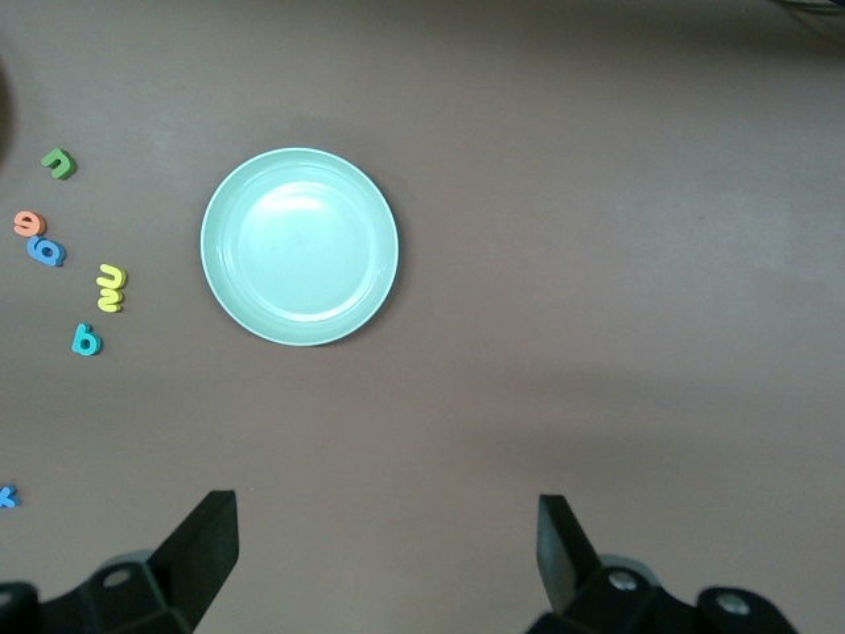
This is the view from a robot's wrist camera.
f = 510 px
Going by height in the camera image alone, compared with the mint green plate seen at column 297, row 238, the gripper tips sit lower.
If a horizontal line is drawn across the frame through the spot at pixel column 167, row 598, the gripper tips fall above it.
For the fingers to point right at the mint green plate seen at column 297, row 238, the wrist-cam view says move up.
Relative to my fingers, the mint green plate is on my left.
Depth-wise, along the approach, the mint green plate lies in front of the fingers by 0.385m.
